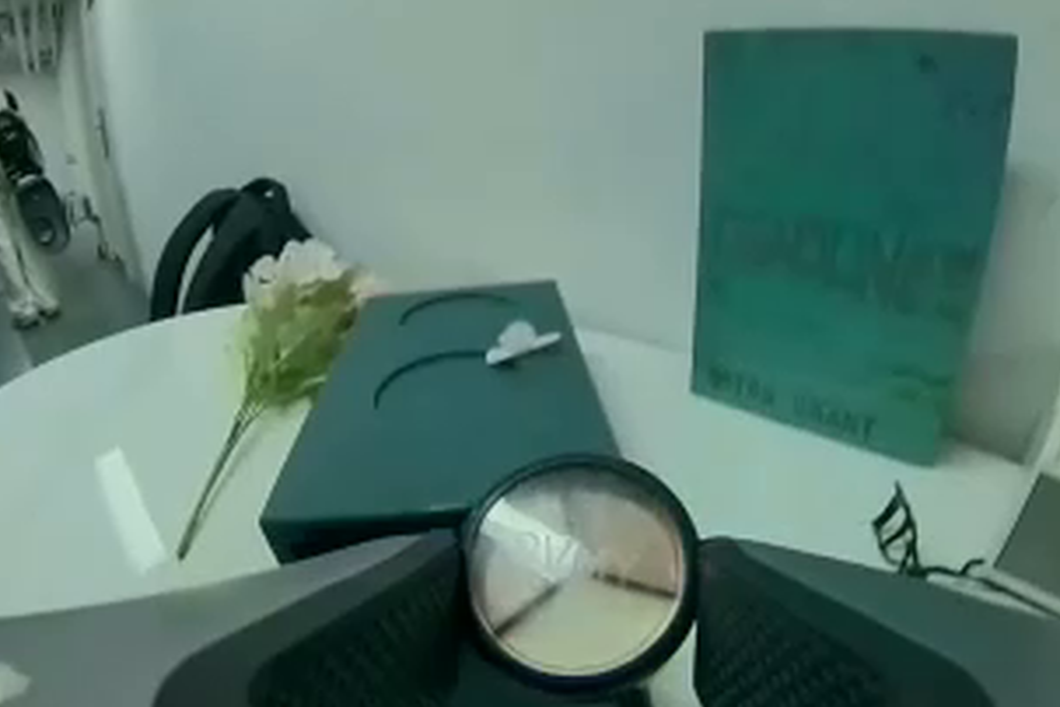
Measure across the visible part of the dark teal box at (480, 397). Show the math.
Real size ≈ 14.9 cm
Edge pixels: (299, 438), (589, 374)
Apparent size = √((589 - 299)² + (438 - 374)²) = 297 px
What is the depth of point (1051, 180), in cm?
24.5
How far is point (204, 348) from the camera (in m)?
0.45
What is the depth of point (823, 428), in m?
0.32
